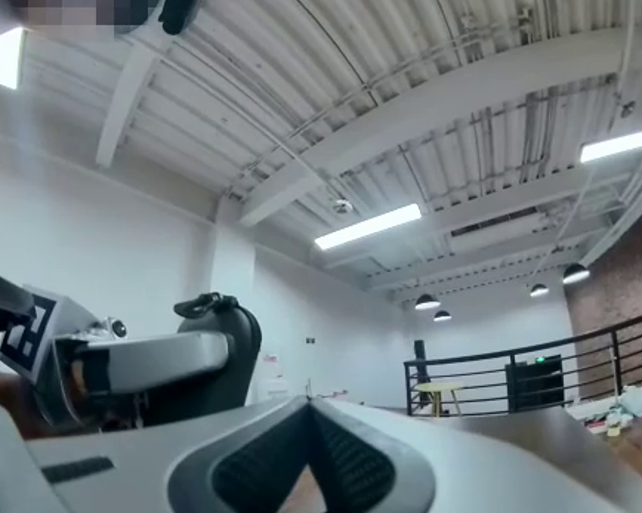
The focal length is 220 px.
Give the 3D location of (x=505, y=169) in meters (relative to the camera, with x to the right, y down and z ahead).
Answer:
(2.346, -1.170, 2.382)

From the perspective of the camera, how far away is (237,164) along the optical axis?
7.593ft

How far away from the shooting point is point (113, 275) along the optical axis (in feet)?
5.25

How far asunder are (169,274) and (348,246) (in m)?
2.86

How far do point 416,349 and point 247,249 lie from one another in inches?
139.05

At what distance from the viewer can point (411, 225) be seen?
3.40 metres

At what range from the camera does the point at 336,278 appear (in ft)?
14.83

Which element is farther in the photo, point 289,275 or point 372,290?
point 372,290

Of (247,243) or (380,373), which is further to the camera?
(380,373)

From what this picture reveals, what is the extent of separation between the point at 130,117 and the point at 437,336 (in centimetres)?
700.9

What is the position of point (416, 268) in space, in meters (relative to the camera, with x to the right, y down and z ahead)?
(2.223, 0.247, 5.023)

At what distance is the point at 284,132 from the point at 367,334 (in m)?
4.40

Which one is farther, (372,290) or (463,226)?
(372,290)

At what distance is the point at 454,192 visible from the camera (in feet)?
9.34

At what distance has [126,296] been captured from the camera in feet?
5.42

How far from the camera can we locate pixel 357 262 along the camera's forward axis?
15.829 feet

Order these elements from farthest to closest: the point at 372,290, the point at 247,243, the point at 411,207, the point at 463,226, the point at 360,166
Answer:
the point at 372,290 > the point at 463,226 > the point at 247,243 > the point at 360,166 > the point at 411,207

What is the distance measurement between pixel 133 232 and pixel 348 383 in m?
4.15

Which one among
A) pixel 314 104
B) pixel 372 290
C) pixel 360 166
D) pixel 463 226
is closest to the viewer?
pixel 314 104

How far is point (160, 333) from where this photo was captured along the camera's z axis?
180.3 centimetres

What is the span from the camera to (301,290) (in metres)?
3.60

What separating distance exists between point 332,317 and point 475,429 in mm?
3357

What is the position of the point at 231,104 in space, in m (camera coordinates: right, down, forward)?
(-0.580, -1.033, 1.309)
